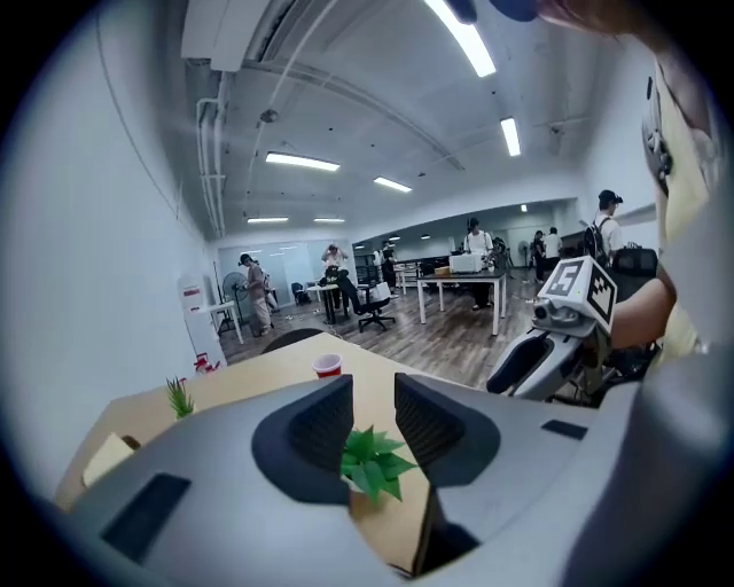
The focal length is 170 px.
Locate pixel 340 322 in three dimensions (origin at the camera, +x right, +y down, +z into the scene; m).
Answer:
(-0.615, 0.622, 3.368)

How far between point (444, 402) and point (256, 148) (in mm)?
3278

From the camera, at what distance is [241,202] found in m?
4.118

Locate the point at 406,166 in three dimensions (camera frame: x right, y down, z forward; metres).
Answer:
(0.943, -3.321, 3.966)

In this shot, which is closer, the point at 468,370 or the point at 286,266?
the point at 468,370

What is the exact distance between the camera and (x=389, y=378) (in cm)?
43.1

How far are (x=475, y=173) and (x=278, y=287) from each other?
21.883ft

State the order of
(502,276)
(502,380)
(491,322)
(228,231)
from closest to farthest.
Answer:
(502,380) → (502,276) → (491,322) → (228,231)

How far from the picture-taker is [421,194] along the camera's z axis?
15.194 ft

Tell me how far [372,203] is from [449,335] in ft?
16.457

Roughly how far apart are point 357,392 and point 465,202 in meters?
5.232

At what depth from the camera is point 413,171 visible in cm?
418.7

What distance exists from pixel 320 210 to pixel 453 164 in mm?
4463

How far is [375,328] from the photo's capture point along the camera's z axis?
283.3 cm

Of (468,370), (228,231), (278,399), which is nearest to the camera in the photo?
(278,399)

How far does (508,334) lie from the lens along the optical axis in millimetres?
1829

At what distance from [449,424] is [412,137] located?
170.77 inches

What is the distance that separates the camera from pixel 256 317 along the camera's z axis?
325.7 cm

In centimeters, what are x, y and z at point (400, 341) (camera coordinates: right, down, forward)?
(40.2, 67.1, 226.5)

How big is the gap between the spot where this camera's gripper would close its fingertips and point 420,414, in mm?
42

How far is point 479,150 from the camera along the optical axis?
2.945 meters

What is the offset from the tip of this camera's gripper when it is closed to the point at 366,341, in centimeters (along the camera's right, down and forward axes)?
(-7.3, 65.6, 229.8)

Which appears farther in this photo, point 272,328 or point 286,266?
point 286,266

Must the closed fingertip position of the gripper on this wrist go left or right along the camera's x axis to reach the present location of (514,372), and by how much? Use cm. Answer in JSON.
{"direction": "right", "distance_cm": 19.1}

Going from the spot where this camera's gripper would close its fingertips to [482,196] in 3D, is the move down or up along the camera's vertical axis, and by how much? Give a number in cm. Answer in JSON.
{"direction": "up", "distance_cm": 255.5}

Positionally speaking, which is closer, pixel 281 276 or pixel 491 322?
pixel 491 322

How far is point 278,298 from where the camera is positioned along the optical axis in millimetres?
5223
